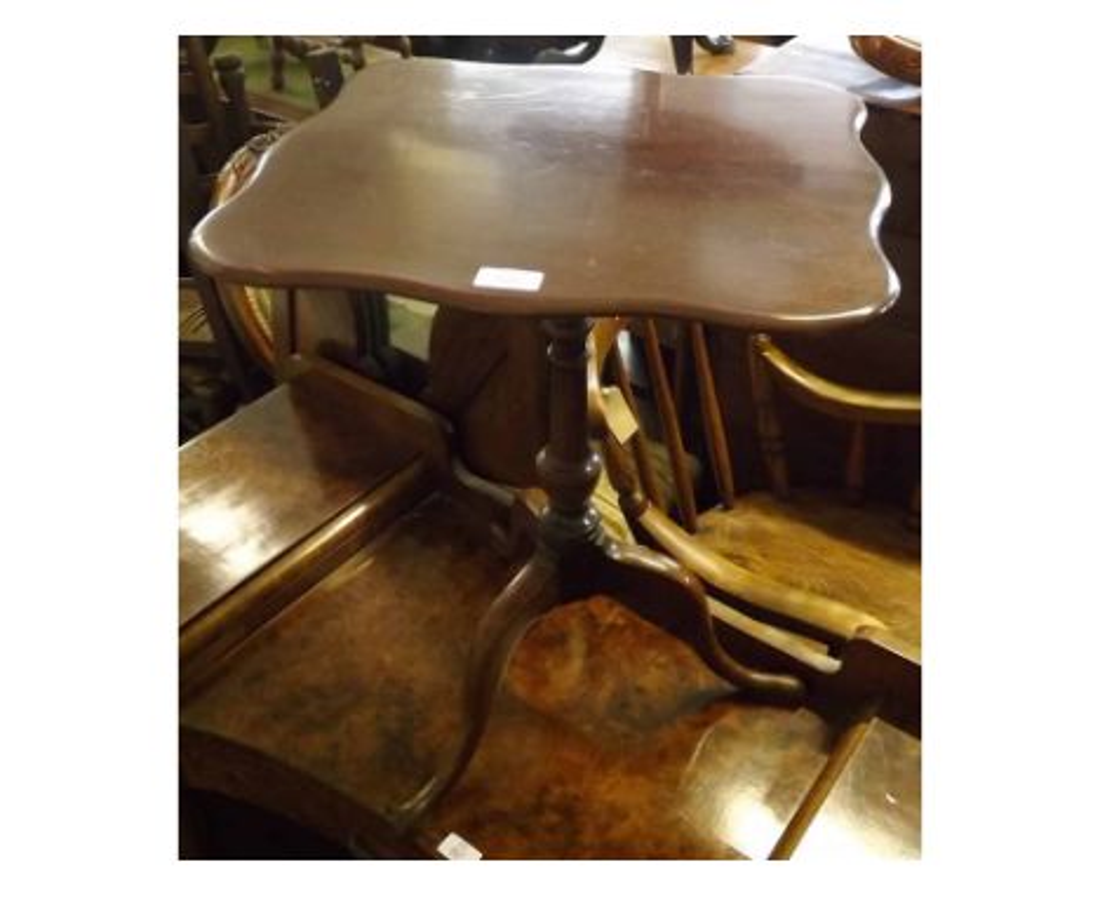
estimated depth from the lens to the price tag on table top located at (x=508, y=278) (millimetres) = 1093
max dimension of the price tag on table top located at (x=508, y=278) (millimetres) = 48
